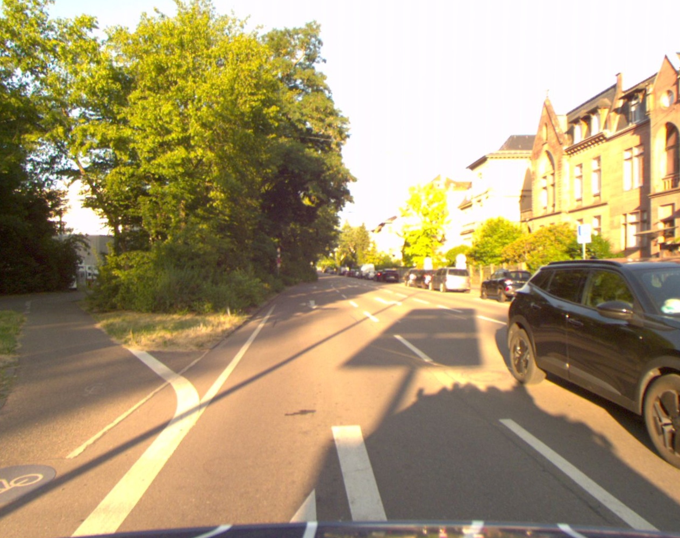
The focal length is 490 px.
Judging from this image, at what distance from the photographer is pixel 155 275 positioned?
15566 millimetres

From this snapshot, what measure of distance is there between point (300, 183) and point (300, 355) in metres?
28.7

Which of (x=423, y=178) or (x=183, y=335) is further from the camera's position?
(x=423, y=178)

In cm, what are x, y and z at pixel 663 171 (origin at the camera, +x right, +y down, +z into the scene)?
(1801, -545, 2881)

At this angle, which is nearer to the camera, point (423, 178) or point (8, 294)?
point (8, 294)

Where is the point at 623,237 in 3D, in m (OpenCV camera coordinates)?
(18.14, -2.01, 32.90)

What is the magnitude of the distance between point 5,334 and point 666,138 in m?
32.6

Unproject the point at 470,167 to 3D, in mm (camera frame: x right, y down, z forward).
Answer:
(15340, -12125, 60141)

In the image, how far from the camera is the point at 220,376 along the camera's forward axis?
768cm

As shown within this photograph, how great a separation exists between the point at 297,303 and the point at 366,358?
49.0ft

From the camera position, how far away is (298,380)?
7.33 metres

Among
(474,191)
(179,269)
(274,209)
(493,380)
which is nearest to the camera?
(493,380)

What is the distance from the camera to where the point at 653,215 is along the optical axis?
2907 cm

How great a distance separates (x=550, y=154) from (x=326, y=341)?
37352 millimetres

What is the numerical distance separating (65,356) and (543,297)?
8.34 metres

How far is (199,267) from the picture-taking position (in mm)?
16333

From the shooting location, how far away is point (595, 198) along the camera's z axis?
118 feet

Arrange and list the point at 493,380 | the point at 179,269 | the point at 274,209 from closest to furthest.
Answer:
1. the point at 493,380
2. the point at 179,269
3. the point at 274,209

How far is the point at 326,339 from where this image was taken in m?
11.3

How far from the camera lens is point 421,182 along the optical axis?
234ft

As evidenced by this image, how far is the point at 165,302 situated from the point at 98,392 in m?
8.32

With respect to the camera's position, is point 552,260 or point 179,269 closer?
point 179,269

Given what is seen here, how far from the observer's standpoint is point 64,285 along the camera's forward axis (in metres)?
31.1
